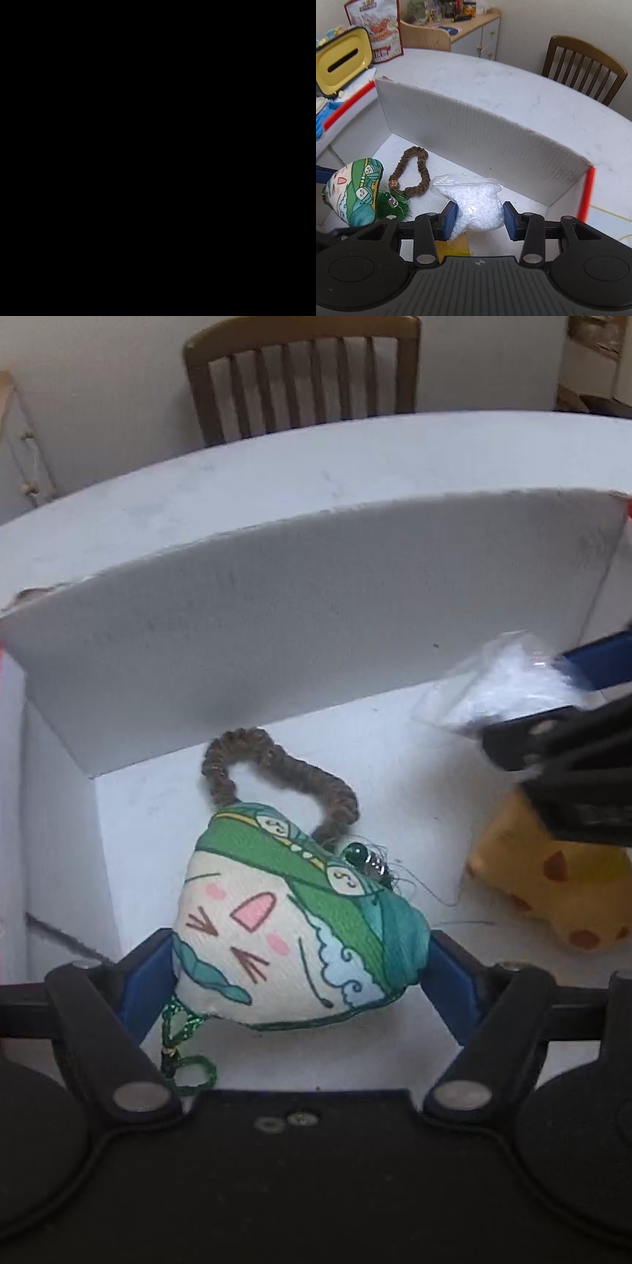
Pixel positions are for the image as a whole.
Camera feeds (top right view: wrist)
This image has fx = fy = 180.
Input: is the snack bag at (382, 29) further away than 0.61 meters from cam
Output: no
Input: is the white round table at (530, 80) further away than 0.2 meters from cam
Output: yes
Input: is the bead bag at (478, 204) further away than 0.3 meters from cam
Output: no
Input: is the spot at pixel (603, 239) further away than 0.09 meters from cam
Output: no
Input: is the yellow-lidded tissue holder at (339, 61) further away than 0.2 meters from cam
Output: yes
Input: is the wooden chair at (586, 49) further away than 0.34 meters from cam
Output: yes
